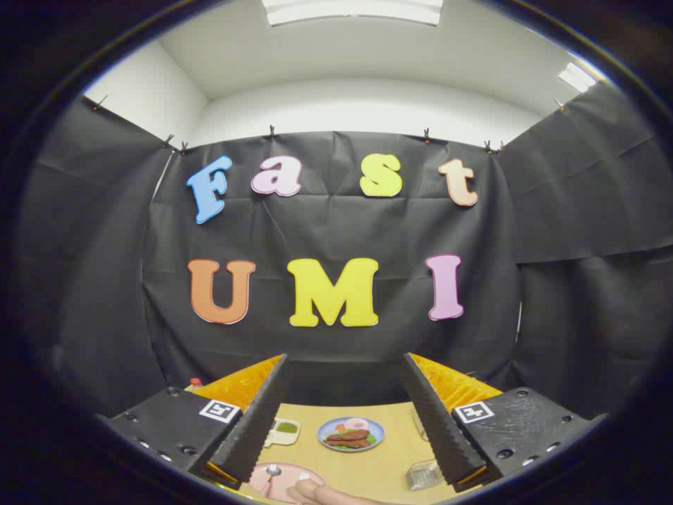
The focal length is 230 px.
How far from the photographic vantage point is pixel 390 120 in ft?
3.749

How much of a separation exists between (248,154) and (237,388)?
4.066 ft

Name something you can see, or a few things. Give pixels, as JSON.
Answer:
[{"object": "silver spoon", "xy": [272, 472]}]

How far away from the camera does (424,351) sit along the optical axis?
788 mm

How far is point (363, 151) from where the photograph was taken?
1040 millimetres

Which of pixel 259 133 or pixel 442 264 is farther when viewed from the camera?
pixel 259 133

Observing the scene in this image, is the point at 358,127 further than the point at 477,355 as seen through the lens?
Yes

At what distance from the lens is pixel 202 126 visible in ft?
4.069

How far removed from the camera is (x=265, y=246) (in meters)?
0.914

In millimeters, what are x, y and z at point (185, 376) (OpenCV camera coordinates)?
(-756, 683, 737)

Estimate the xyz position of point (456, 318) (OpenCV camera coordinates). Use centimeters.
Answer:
(49.8, 31.9, 81.5)

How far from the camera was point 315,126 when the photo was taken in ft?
3.770

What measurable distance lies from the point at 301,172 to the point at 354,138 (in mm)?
377

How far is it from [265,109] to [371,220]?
1262 mm

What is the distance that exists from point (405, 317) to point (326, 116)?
4.466ft

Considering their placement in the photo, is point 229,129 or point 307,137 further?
point 229,129

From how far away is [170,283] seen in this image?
0.826m

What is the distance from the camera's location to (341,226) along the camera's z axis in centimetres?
92.7
